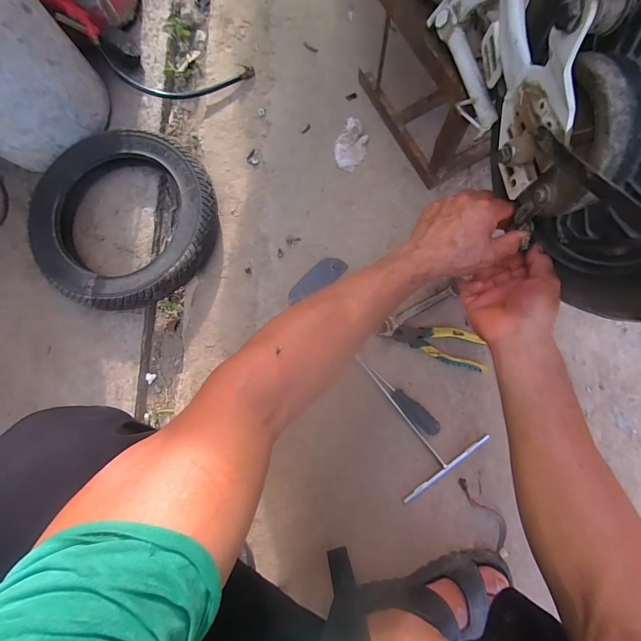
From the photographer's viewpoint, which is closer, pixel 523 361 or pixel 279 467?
pixel 523 361

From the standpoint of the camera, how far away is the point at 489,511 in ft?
1.800

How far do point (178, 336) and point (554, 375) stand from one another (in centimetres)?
62.2

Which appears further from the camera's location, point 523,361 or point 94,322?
point 94,322

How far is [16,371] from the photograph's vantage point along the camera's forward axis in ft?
2.112

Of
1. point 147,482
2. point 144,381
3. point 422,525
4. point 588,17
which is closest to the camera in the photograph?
point 147,482

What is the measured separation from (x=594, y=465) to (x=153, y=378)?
27.53 inches

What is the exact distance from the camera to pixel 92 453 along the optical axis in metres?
0.213

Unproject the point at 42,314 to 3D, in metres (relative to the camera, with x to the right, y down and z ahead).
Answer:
(-0.579, -0.013, 0.666)

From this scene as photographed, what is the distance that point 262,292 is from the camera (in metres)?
0.633

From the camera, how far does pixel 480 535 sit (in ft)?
1.799

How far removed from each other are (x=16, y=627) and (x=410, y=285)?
1.109 feet

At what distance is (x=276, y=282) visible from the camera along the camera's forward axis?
629 millimetres

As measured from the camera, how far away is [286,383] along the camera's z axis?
0.881 feet

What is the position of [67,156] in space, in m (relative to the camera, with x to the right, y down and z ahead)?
(-0.515, -0.334, 0.648)

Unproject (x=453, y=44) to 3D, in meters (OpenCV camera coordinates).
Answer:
(0.167, -0.346, 0.399)

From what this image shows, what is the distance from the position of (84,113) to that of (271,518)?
87.1 cm

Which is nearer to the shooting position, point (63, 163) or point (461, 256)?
point (461, 256)

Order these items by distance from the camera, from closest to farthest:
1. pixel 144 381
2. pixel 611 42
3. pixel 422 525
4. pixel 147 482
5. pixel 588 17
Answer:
pixel 147 482 → pixel 588 17 → pixel 611 42 → pixel 422 525 → pixel 144 381

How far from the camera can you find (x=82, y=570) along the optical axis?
0.466 ft

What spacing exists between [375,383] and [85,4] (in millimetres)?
941

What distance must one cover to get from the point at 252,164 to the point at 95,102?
34.0 centimetres

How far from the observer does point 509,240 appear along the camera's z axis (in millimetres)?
351
